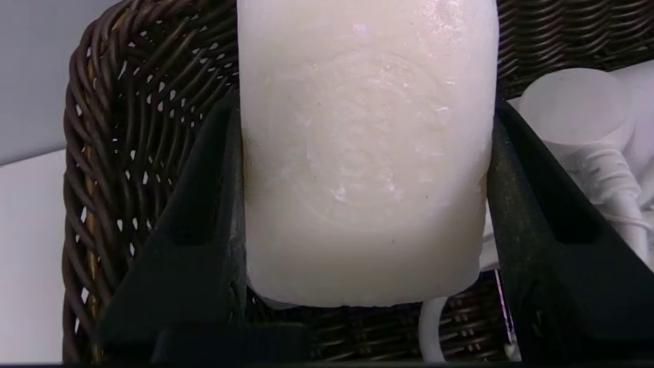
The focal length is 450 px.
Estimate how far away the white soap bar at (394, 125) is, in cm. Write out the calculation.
Real span ≈ 5.8 cm
Edges: (242, 128), (492, 124)
Span in pixels = √((492 − 242)² + (128 − 124)²) = 250 px
Distance = focal length × real span / span in pixels = 450 × 5.8 / 250 = 10.4 cm
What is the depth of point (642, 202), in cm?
12.7
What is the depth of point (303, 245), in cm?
10.6
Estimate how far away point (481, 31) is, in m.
0.10
